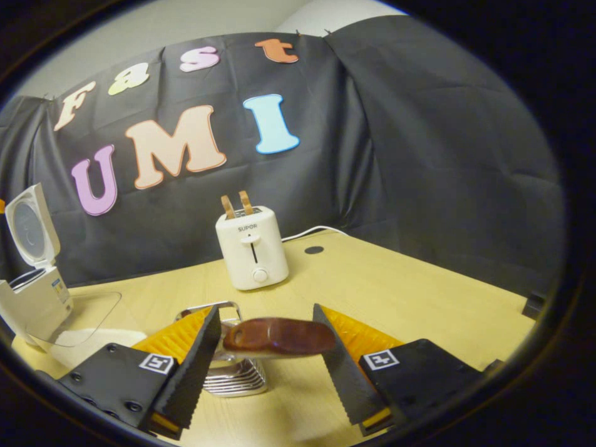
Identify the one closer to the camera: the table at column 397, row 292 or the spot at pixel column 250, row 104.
table at column 397, row 292
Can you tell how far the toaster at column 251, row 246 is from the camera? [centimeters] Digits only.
33
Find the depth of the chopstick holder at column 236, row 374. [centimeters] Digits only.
11
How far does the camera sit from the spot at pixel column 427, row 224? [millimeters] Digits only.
656
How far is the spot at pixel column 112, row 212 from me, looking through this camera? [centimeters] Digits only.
50
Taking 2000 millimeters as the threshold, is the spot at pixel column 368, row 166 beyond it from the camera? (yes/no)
No.
